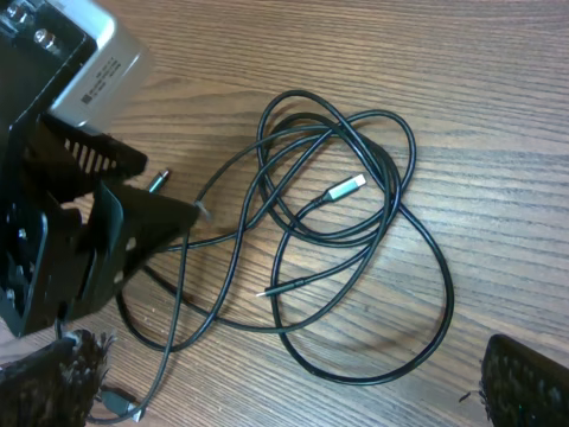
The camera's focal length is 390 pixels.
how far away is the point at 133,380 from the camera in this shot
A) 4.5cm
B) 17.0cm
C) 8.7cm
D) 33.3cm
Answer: D
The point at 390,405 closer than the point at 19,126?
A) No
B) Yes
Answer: A
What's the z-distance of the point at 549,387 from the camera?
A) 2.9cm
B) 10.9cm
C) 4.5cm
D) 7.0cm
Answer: D
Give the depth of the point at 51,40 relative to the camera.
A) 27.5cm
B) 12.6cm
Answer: B
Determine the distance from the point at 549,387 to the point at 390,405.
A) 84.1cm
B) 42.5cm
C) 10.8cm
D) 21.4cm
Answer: D
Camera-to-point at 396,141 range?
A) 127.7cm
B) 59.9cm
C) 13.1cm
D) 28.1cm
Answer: D
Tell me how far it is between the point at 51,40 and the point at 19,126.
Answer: 3.1cm.
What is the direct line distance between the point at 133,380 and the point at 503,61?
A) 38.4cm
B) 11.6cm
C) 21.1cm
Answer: A
